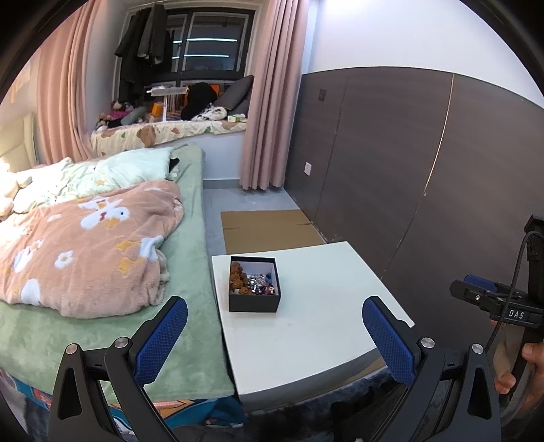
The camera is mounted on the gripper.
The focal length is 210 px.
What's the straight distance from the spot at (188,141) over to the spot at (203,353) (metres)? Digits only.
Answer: 1.761
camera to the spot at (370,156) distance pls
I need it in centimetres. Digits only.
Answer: 96.8
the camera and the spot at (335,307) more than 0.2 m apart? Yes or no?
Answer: Yes.
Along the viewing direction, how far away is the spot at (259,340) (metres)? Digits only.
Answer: 0.375
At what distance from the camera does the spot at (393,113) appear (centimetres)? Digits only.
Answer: 75.3
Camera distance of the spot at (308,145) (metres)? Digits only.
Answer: 1.568
